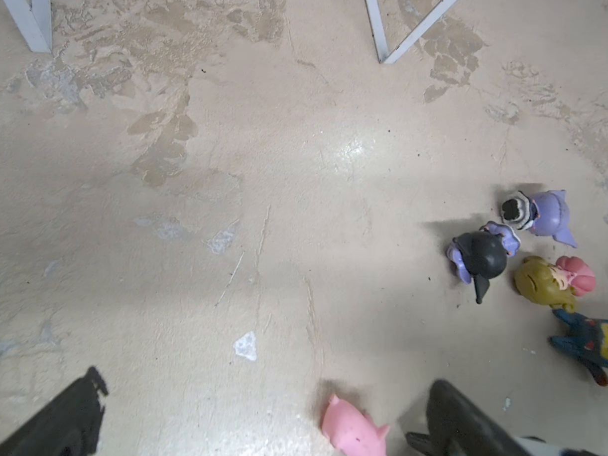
### Distance between the spot at pixel <552, 283> and pixel <584, 188> please
The distance separating the spot at pixel <552, 283> and pixel <584, 188> is roughly 15.7 centimetres.

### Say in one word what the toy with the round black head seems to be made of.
Plastic

### Estimate the distance that separates pixel <338, 158> and pixel <141, 315>.
Pixel <338, 158> and pixel <141, 315> sit about 18.8 centimetres from each other.

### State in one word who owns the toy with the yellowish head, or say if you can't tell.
Unknown

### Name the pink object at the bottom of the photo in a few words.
a small pink toy figure

### Let me know the depth of the spot at pixel <552, 283>.
Seen from the camera, the spot at pixel <552, 283> lies at a depth of 30.2 centimetres.

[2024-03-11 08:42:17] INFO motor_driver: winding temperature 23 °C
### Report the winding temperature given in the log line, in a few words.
23 °C

